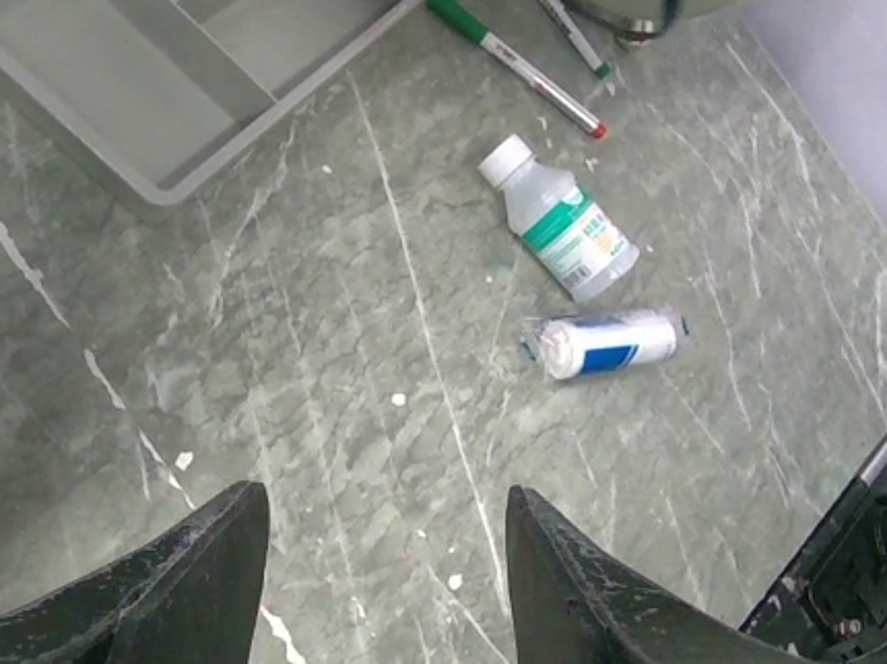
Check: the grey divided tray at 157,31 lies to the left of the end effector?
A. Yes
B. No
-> A
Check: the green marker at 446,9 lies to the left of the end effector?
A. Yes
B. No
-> B
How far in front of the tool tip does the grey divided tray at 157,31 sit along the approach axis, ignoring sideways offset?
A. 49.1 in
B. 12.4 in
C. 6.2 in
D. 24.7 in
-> B
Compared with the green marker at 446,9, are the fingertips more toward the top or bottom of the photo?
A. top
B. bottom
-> B
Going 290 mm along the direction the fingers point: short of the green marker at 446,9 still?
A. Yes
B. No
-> A
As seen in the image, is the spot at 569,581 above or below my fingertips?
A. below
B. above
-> A
